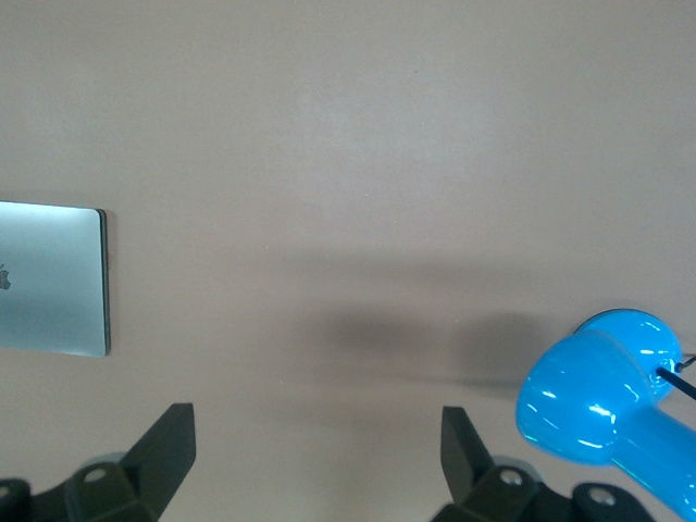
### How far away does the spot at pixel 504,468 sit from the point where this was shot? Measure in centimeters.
It's 11.0 centimeters away.

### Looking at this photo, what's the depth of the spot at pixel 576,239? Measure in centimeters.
It's about 51.9 centimeters away.

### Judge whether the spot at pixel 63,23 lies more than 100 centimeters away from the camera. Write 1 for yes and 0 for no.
0

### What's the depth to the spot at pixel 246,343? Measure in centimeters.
58.2 centimeters or so.

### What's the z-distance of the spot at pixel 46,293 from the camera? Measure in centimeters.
Its depth is about 58.7 centimeters.

